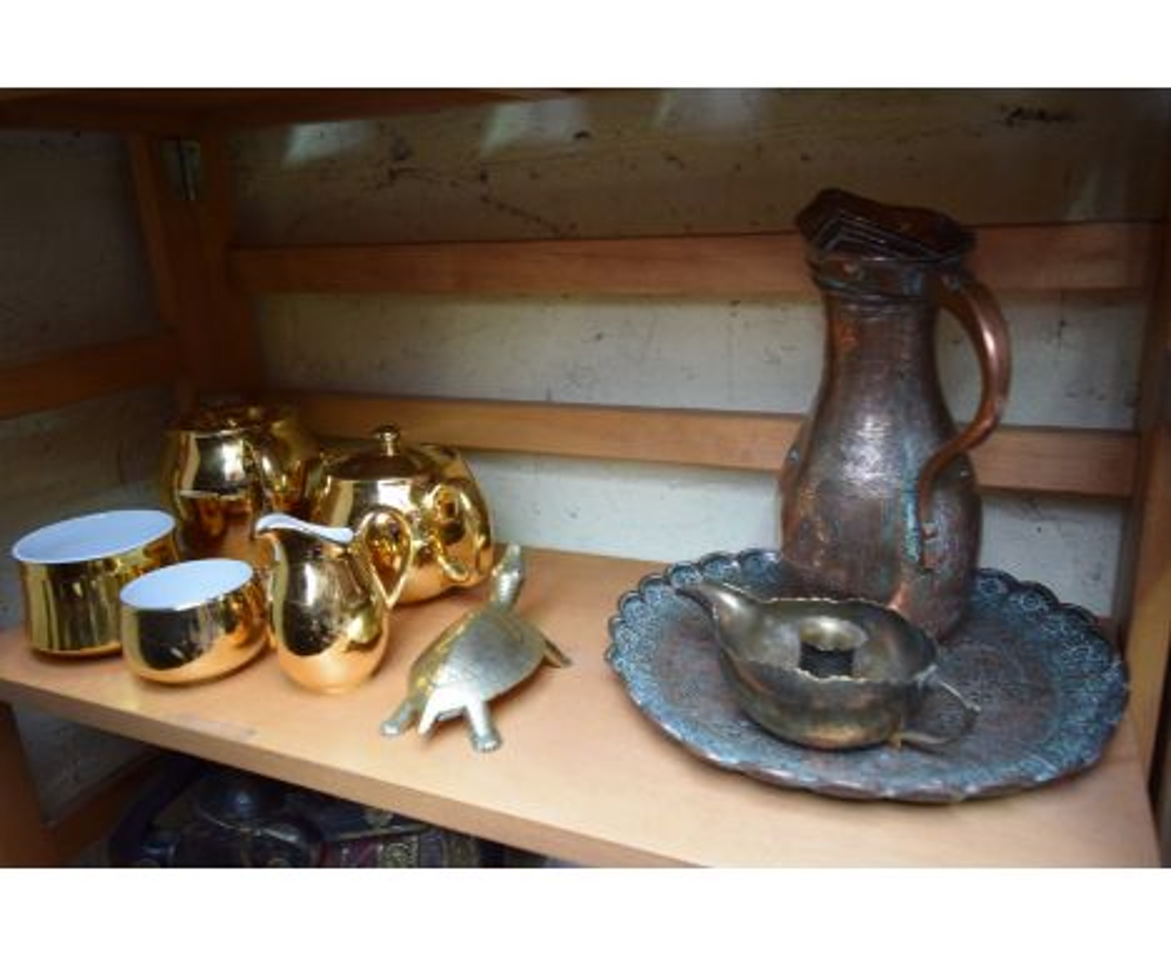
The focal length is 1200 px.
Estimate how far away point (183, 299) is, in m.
1.056
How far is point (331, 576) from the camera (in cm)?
75.1
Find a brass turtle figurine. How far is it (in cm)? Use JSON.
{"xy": [476, 661], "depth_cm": 74.1}
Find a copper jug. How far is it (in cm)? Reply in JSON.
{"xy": [892, 411], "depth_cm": 71.3}
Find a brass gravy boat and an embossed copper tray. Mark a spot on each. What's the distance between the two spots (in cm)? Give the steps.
Brass gravy boat: at (826, 669), depth ≈ 70.0 cm
Embossed copper tray: at (982, 656), depth ≈ 74.4 cm
Offset in the image plane ≈ 10.5 cm
Depth offset = 74.4 - 70.0 = 4.4 cm
Distance = √(offset in the image plane² + depth offset²) = √(10.5² + 4.4²) = 11.4 cm
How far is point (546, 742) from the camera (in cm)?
71.5
